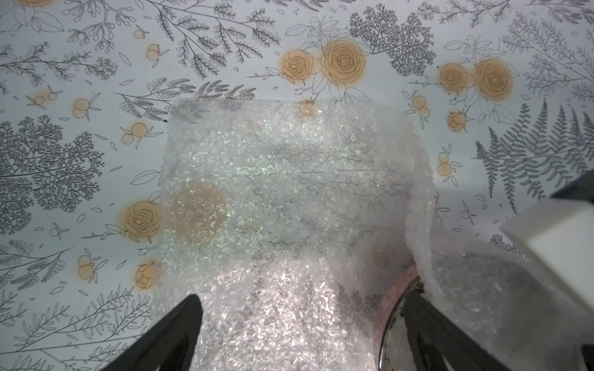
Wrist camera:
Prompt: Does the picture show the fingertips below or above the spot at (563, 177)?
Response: below

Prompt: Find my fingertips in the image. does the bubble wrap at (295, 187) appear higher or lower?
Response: higher

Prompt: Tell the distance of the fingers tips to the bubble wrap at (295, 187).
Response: 9.2 centimeters

